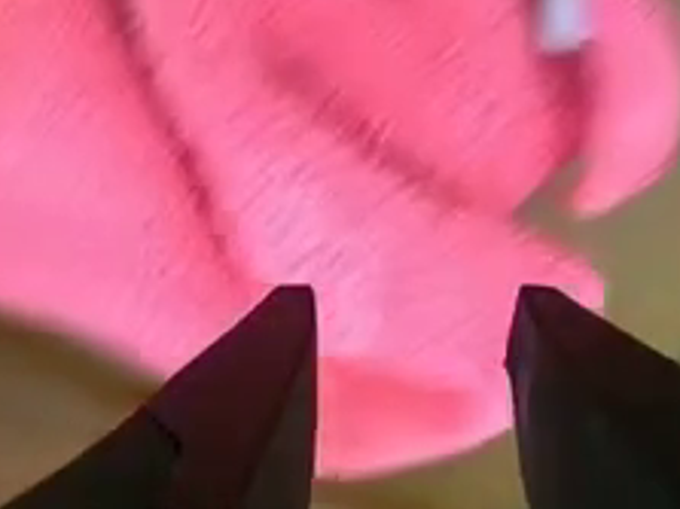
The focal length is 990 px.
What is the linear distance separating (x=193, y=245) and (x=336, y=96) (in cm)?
3.8

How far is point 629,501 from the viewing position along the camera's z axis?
75 mm

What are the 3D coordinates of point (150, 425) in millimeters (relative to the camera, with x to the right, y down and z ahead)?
(-14, 12, 73)

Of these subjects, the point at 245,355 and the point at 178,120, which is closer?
the point at 245,355

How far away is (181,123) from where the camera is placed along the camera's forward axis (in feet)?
0.55

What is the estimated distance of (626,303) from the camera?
0.28 meters

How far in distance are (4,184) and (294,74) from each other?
5.8 centimetres

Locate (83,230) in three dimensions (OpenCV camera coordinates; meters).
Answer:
(-0.047, -0.005, 0.181)

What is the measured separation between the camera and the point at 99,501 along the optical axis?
6.2 cm

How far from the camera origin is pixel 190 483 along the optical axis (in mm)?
65

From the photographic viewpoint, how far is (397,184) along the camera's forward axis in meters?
0.18

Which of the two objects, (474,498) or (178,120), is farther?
(474,498)

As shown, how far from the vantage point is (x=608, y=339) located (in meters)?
0.09

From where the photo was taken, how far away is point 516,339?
0.10 m

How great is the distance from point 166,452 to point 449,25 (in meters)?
0.12

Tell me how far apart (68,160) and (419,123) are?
0.207 ft

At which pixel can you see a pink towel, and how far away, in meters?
(227, 59), 0.163 meters
